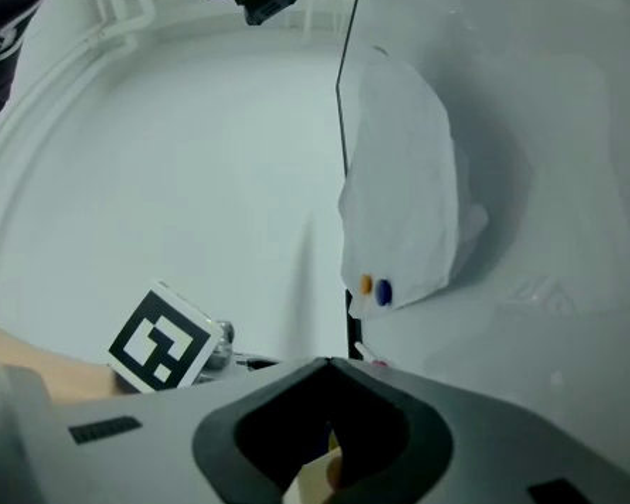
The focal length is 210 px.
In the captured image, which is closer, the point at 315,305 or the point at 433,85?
the point at 433,85

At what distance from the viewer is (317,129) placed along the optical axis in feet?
3.042

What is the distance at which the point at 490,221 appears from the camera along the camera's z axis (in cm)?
9.8

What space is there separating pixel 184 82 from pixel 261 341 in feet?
5.265

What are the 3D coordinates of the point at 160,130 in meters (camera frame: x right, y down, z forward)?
(-0.806, -0.622, 0.895)

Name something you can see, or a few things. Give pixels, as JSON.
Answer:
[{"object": "box", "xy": [306, 500]}]

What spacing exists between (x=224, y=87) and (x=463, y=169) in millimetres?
1480

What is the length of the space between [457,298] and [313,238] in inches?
24.40

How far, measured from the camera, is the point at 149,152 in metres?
0.840

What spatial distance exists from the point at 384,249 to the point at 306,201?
1.968ft

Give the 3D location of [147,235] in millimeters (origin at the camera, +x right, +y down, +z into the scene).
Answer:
(-628, -60, 697)

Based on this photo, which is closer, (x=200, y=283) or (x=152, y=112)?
(x=200, y=283)

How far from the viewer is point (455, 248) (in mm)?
93

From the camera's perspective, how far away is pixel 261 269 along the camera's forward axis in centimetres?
68.0

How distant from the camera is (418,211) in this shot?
13.4 cm

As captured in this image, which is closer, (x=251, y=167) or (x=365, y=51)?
(x=365, y=51)

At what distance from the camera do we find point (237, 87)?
1046mm

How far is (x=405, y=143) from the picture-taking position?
13.6 centimetres
